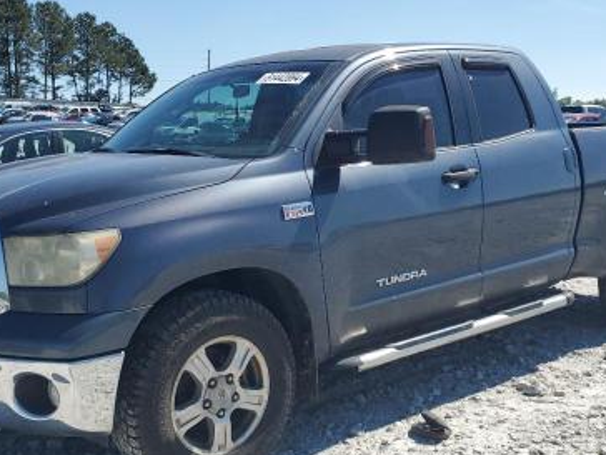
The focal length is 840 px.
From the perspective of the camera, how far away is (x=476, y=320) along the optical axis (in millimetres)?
4567

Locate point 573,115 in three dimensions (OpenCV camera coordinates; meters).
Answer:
(9.06, -3.73, 28.24)

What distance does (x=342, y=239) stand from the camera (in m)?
3.88

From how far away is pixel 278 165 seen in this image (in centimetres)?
377

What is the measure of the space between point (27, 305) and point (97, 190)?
539 millimetres

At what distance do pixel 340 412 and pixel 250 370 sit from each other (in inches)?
40.2

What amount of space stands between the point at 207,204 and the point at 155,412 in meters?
0.87

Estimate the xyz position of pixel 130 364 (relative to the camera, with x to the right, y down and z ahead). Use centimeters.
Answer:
(-68, 54, 329)

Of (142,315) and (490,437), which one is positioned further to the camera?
(490,437)

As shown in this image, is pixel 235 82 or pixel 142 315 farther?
pixel 235 82

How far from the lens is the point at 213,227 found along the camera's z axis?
11.3 ft

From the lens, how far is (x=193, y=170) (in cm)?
363

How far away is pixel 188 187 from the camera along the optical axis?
3496 mm

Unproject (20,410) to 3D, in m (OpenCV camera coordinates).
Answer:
(-1.08, 0.70, 3.18)

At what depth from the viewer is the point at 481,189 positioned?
4.55 m

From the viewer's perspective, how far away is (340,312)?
3.92m

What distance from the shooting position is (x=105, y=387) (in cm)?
317

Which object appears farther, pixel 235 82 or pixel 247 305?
pixel 235 82

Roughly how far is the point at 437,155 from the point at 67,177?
1.89 m

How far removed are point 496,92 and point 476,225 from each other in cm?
93

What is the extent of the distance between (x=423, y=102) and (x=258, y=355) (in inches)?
68.5
